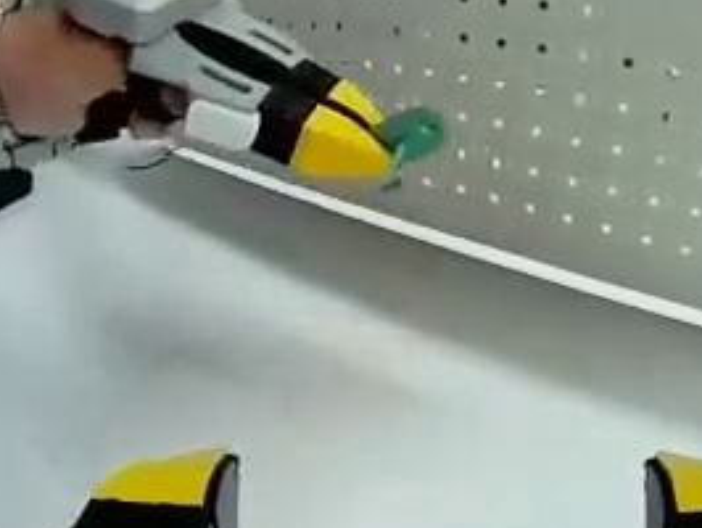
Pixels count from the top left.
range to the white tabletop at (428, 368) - 305 millimeters
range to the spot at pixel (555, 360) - 297 millimeters
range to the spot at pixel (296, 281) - 388 millimeters
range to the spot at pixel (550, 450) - 247 millimeters
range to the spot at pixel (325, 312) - 355 millimeters
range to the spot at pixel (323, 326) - 344 millimeters
